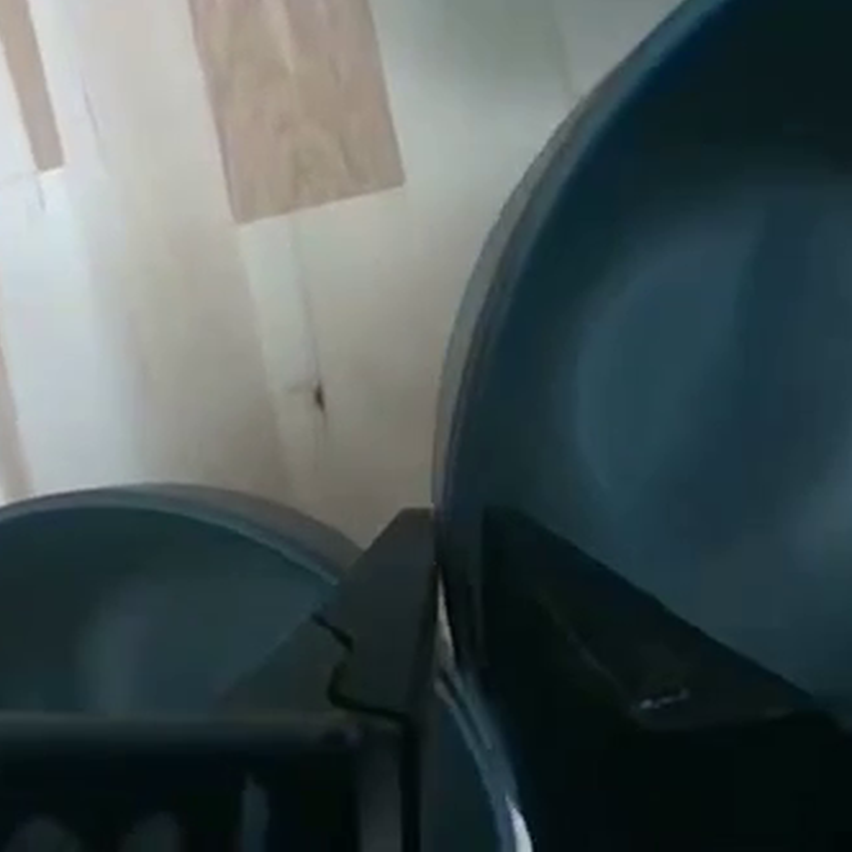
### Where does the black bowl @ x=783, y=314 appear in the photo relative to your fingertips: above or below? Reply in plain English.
In the photo, the black bowl @ x=783, y=314 is above the fingertips.

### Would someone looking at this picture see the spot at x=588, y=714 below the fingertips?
Yes.

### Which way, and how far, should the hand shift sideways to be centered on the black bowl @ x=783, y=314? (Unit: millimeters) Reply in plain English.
The lateral offset of the black bowl @ x=783, y=314 from the gripper fingertips is 54mm right.

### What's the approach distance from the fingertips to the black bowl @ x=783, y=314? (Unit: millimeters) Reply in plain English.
The approach-axis offset between the TCP and the black bowl @ x=783, y=314 is 31mm.

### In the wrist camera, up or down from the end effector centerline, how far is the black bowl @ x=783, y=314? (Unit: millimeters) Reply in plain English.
In the wrist view, the vertical jog that puts the tool tip in line with the black bowl @ x=783, y=314 is 22mm up.

